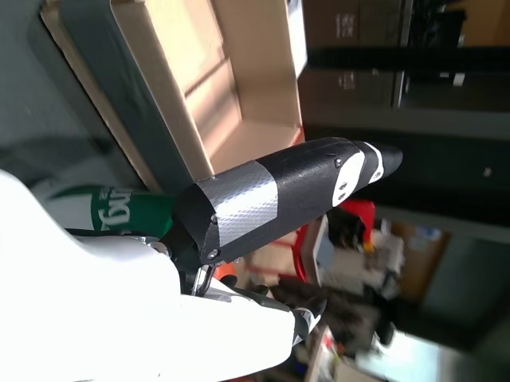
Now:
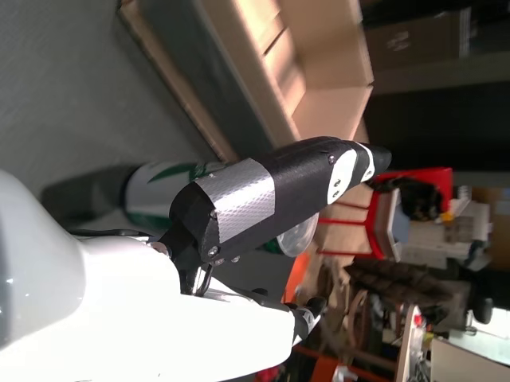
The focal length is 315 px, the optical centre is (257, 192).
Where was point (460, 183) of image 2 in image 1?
[382, 217]
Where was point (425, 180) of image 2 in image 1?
[351, 211]
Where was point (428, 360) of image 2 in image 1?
[332, 378]
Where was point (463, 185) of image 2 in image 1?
[384, 219]
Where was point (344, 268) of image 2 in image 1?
[269, 286]
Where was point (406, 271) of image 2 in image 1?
[325, 294]
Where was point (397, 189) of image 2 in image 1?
[325, 218]
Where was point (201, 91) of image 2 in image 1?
[121, 112]
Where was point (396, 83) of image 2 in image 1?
[339, 118]
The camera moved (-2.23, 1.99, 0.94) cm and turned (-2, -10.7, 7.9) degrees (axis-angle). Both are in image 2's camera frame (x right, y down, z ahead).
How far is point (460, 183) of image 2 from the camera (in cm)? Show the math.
Match in image 1: (382, 217)
Lens distortion: small
Corrected for the turn = (382, 217) rotated by (2, 10.7, -7.9) degrees = (458, 184)
Disparity in x = 458 - 460 = -2 px, too small to triangulate
Depth by eye ≈ 312.5 cm
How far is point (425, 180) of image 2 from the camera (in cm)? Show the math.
Match in image 1: (351, 211)
Lens distortion: small
Corrected for the turn = (351, 211) rotated by (2, 10.7, -7.9) degrees = (421, 183)
Disparity in x = 421 - 425 = -4 px, too small to triangulate
Depth by eye ≈ 183.4 cm
